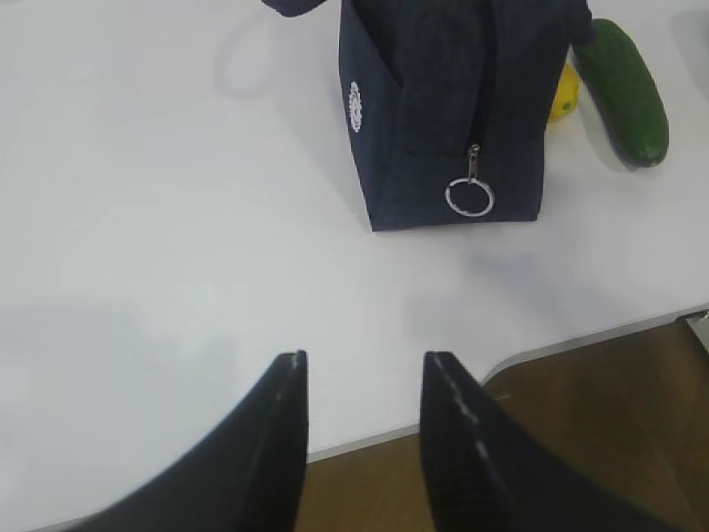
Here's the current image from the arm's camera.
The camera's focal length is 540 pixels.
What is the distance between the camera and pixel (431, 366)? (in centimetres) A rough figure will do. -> 11
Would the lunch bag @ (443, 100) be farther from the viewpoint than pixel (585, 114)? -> No.
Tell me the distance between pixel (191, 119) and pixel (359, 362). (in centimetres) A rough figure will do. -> 29
